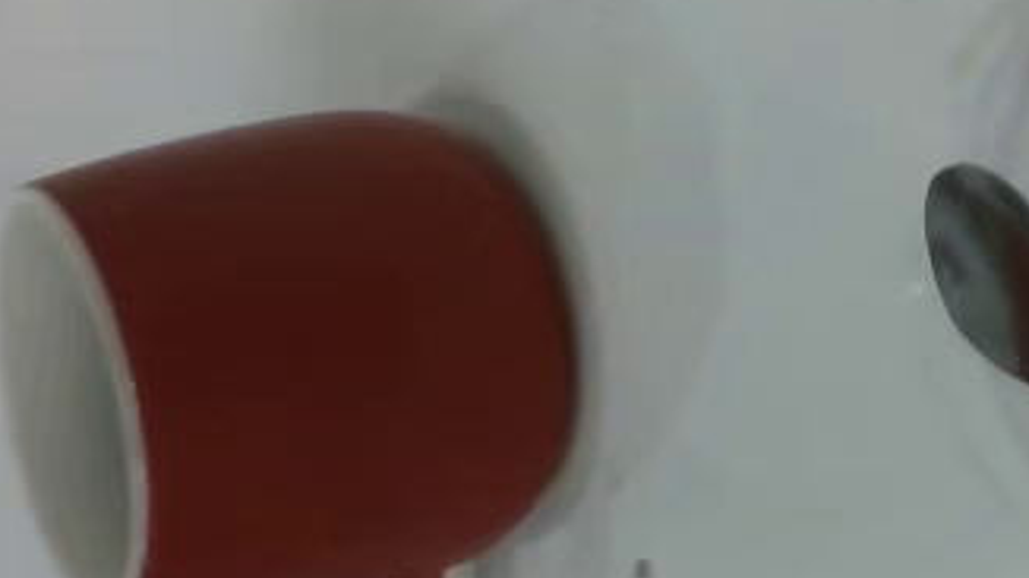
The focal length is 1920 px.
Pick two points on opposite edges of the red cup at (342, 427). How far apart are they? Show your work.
Actual span ≈ 10.8 cm
Opposite edges: (29, 490), (577, 380)
Span in the image = √((577 - 29)² + (490 - 380)²) = 559 px
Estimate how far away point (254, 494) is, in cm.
32.4
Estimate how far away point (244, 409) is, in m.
0.319
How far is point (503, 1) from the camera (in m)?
0.359
